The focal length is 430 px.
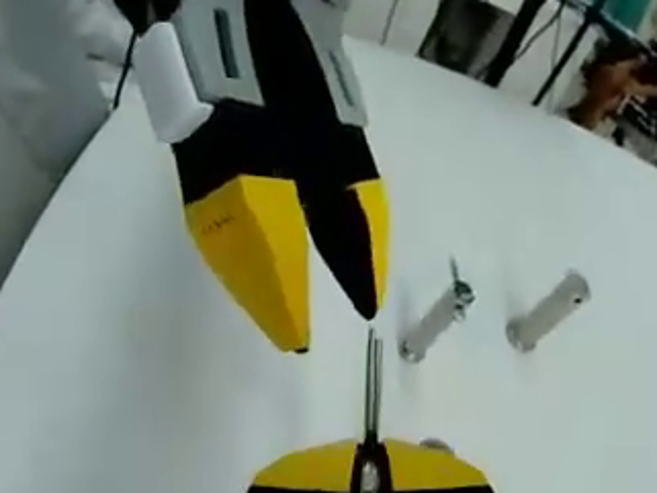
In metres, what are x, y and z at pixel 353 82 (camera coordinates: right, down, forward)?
(0.009, -0.064, 0.162)

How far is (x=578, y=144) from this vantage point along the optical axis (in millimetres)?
529

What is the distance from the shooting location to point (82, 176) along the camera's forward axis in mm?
258

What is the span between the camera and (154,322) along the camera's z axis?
212 mm

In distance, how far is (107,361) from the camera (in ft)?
0.624

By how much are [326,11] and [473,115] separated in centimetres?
36.0

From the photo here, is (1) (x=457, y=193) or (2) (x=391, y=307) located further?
(1) (x=457, y=193)

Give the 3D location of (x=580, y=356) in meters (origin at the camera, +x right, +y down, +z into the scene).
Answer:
(0.186, 0.082, 0.277)

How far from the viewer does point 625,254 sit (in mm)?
388

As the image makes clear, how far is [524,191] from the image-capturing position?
0.395 metres

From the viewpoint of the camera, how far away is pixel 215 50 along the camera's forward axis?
0.348ft

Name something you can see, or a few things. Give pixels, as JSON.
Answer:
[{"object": "cotter pin", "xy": [373, 375]}]

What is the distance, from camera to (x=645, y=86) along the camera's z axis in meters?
1.704

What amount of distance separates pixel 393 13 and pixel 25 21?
6.310 ft

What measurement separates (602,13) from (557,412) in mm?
1769

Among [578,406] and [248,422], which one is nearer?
[248,422]

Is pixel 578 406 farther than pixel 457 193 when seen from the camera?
No

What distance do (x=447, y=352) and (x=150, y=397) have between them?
6.68 inches
